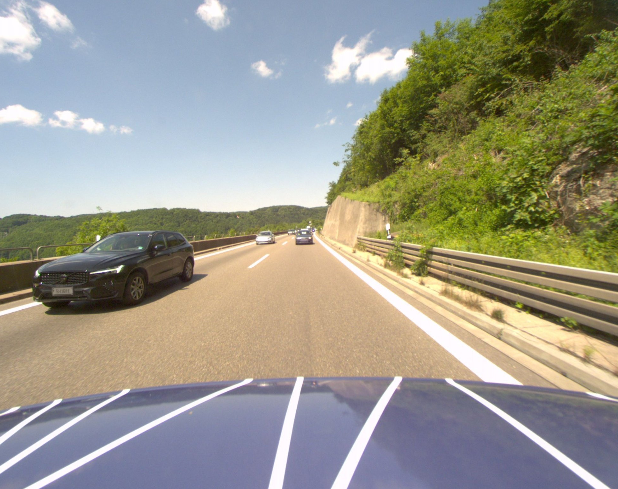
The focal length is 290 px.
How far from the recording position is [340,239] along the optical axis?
1053 inches

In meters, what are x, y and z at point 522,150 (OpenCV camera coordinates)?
(6.24, -2.76, 8.58)

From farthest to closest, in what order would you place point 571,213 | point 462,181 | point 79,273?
point 462,181 > point 571,213 > point 79,273

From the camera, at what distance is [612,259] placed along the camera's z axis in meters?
5.12

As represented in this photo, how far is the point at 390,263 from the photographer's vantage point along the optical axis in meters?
9.47

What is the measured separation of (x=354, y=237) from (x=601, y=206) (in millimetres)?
13958

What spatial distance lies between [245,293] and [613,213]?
25.5 feet

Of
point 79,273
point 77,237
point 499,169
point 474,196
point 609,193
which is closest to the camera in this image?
point 79,273

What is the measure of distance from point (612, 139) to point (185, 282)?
10.9 metres

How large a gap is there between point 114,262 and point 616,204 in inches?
415

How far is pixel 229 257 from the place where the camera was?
17.8m

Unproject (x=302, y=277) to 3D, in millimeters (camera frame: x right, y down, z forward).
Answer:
(-243, 1101, 9876)

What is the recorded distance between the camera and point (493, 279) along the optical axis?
5.00m

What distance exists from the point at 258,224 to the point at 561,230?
70.2m

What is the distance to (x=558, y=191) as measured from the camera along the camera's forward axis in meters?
7.41

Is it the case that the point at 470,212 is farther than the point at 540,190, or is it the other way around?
the point at 470,212

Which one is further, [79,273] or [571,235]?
[571,235]

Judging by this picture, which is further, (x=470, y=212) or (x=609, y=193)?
(x=470, y=212)

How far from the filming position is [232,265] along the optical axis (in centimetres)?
1381

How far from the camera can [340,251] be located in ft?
65.6

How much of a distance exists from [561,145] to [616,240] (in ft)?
9.66

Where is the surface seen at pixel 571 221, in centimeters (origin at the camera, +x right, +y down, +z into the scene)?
(621, -54, 707)

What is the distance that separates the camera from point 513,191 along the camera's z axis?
26.2ft
